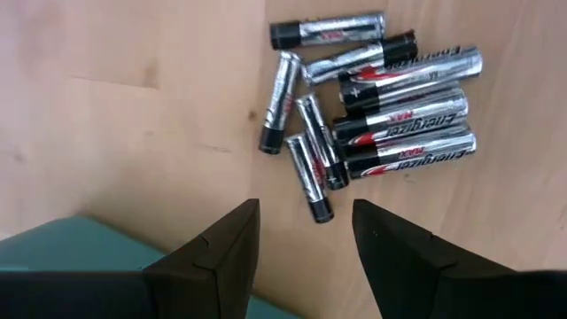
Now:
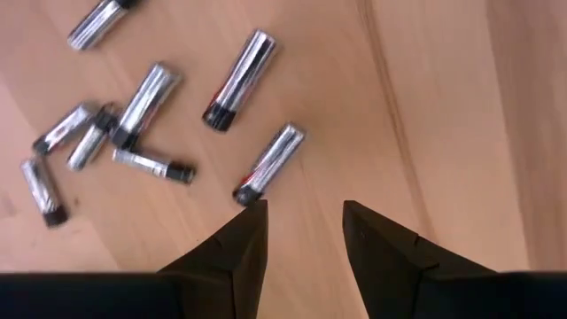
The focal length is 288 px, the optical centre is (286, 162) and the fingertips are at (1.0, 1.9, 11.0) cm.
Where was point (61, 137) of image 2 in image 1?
[329, 41]
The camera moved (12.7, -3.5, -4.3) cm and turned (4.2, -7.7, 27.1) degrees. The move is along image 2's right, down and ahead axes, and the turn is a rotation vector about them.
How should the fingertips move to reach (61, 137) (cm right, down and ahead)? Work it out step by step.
Match in image 1: (329, 41)
Lens distortion: small
Corrected for the turn = (329, 41) rotated by (-4.2, 7.7, -27.1) degrees = (311, 48)
Disparity in x = 311 - 61 = 250 px
Pixels from centre = 311 - 286 = 25 px
Depth = (focal length · move right - pixels from centre · move ahead) / disparity = (288 · 12.7 - 25 · (-4.3)) / 250 = (3657.6 - (-107.5)) / 250 = 3765.1 / 250 = 15.1 cm
Right of the camera = (x - centre x) · depth / focal length = (61 - 286) · 15.1 / 288 = -11.8 cm
Down from the camera = (y - centre y) · depth / focal length = (137 - 162) · 15.1 / 288 = -1.3 cm
Offset = (right, down, depth) - fingertips = (-11.8, -1.3, 15.1) - (1.0, 1.9, 11.0) = (-12.8, -3.2, 4.1) cm
Between the fingers? no
